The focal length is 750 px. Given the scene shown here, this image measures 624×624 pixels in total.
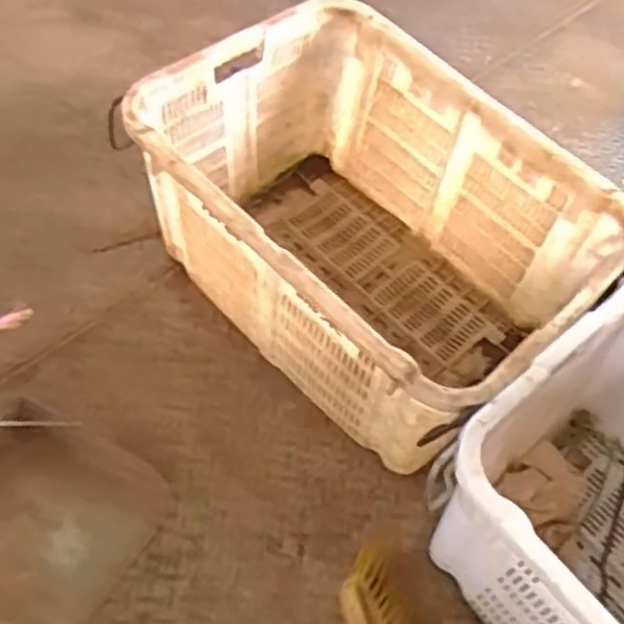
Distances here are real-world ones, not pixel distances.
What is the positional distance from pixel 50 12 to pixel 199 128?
65.0 cm

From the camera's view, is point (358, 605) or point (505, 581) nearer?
point (505, 581)

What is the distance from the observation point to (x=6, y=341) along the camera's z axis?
120.3 centimetres

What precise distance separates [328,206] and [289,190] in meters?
0.080

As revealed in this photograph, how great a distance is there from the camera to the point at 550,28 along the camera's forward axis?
6.103ft

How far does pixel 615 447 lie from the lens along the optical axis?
1.183m

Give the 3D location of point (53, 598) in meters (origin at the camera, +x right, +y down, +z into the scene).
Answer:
(-0.329, 0.366, 1.008)

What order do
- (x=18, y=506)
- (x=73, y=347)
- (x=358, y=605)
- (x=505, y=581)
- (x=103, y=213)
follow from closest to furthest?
(x=505, y=581)
(x=358, y=605)
(x=18, y=506)
(x=73, y=347)
(x=103, y=213)

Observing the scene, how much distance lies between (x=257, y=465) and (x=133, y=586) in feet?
0.762

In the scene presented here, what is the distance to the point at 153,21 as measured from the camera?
1.602 meters

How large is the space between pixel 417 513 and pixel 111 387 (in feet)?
1.635

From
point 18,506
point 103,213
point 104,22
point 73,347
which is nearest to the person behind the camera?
point 18,506

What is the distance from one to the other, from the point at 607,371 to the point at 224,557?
2.058 ft

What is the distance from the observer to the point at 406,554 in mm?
1076

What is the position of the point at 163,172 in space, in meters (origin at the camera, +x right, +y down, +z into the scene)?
(-0.199, -0.191, 1.029)

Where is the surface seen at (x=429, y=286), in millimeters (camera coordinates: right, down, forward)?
(214, -48, 1337)

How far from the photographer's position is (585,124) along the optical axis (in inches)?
64.46

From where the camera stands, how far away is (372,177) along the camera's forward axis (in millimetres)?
1397

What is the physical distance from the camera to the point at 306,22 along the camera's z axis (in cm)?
119.2

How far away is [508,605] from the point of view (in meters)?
0.910

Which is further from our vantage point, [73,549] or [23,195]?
[23,195]

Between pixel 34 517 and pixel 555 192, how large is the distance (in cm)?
87.1

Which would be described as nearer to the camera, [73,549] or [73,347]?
[73,549]
